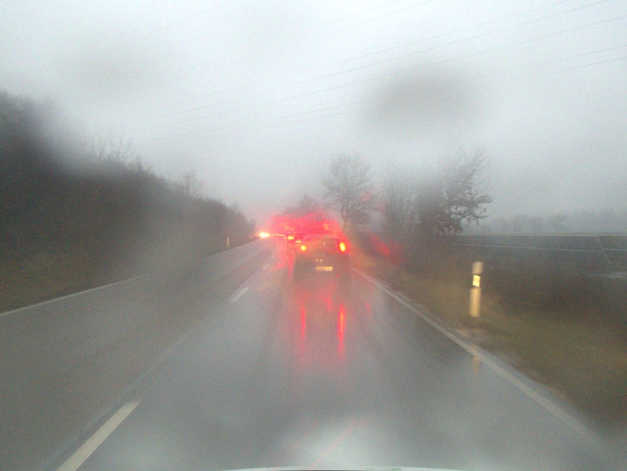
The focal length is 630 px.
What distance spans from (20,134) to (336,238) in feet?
48.0

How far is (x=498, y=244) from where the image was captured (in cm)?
1138

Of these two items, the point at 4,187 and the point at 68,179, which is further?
the point at 68,179

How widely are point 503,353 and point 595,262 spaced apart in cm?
826

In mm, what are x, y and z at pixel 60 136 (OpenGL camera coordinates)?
(-10901, 4091, -27367)

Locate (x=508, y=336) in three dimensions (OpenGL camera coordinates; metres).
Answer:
(2.78, -1.36, -9.00)

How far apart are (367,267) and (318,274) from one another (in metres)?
1.37

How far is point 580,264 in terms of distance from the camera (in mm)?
15690

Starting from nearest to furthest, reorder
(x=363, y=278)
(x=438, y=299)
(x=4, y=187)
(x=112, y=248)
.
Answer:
(x=438, y=299)
(x=363, y=278)
(x=4, y=187)
(x=112, y=248)

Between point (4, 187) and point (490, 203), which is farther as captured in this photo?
point (490, 203)

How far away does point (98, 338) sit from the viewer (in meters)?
8.98

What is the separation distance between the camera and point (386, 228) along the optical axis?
1920 inches

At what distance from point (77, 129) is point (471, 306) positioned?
72.8 feet

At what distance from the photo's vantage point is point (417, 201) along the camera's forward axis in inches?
1503

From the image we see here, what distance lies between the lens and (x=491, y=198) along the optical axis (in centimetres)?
3353

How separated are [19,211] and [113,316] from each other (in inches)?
531

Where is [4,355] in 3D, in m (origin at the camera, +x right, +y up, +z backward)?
(-3.81, -1.40, -7.85)

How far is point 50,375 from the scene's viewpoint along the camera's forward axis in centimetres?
685

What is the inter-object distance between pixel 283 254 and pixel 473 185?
1667cm

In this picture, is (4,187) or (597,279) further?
(4,187)

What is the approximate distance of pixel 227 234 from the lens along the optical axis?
201 feet

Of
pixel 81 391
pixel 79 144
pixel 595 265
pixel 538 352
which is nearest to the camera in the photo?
pixel 81 391

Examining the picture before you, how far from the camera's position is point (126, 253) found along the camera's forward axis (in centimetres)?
3322
